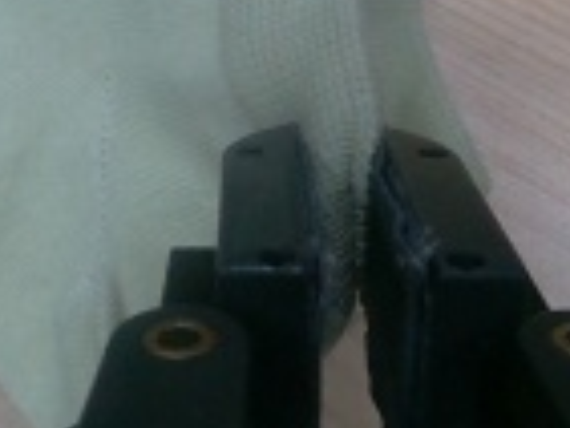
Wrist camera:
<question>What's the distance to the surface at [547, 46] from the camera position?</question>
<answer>About 0.200 m.</answer>
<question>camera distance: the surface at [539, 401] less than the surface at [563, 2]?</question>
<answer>Yes.</answer>
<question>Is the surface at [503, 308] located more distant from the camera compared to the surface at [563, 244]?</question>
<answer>No.</answer>
